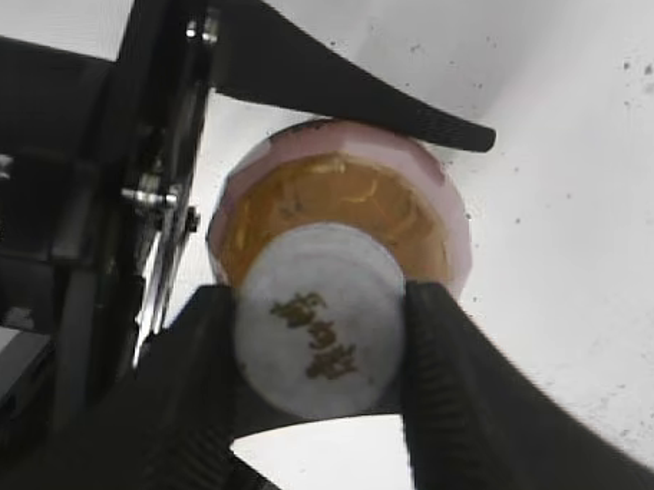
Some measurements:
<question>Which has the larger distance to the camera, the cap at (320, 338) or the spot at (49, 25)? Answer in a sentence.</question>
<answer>From the camera's viewpoint, the farther of the cap at (320, 338) and the spot at (49, 25) is the spot at (49, 25).</answer>
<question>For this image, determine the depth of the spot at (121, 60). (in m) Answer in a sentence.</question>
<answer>The camera sees the spot at (121, 60) at a depth of 0.147 m.</answer>
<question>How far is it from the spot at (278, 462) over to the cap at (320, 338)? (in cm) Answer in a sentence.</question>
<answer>The 3D distance between the spot at (278, 462) and the cap at (320, 338) comes to 26.6 cm.</answer>
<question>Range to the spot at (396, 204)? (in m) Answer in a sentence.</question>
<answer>Looking through the camera, the spot at (396, 204) is about 0.148 m away.</answer>
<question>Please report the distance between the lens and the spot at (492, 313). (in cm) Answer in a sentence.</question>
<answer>The spot at (492, 313) is at a depth of 33.0 cm.</answer>
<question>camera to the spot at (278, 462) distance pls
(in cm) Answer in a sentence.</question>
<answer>The camera is separated from the spot at (278, 462) by 35.8 cm.</answer>
